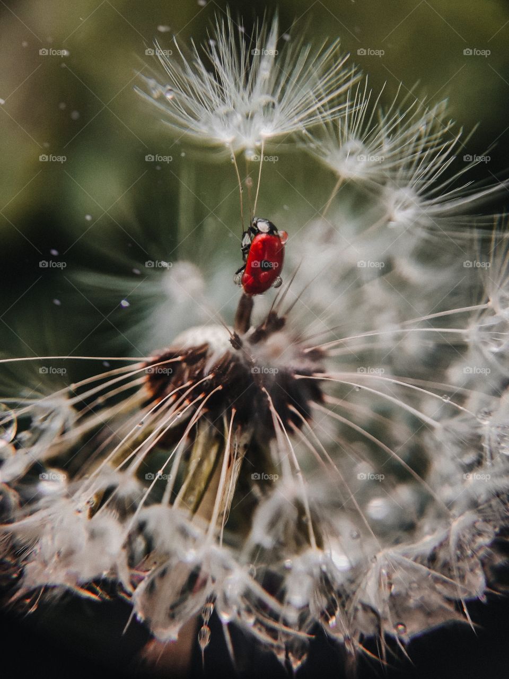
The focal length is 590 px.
the dandelion seed located at (248, 88) to the ladybug located at (261, 257) dist ... 0.4 inches
the ladybug located at (261, 257) distance from lens ... 1.5 inches
the dandelion seed located at (248, 88) depth from viewpoint ... 1.5 inches
